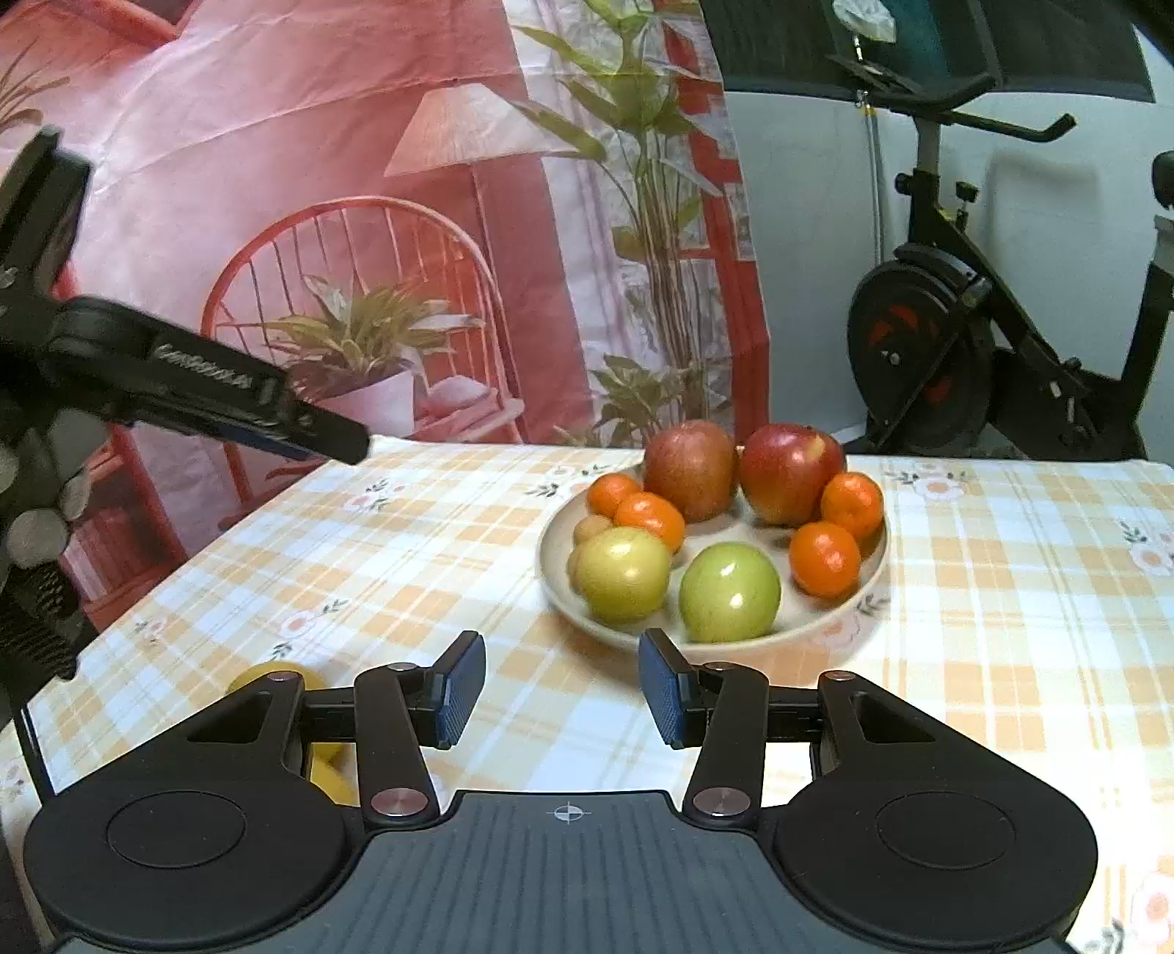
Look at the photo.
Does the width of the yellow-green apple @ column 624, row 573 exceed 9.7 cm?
No.

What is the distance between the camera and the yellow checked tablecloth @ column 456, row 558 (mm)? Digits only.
369

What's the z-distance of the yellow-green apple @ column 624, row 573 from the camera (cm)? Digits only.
24.9

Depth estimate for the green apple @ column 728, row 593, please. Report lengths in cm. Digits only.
22.0

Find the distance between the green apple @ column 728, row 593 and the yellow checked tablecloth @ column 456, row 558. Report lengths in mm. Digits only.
205

